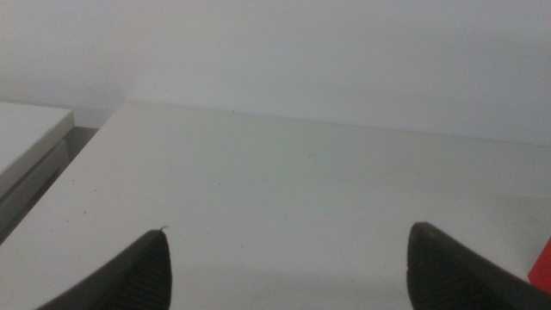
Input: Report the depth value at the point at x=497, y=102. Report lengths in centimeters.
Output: 63.6 centimeters
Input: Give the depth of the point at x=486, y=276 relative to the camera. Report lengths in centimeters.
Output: 8.4 centimeters
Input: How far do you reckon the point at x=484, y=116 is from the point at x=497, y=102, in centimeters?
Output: 2.8 centimeters
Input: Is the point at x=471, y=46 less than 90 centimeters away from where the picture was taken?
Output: yes
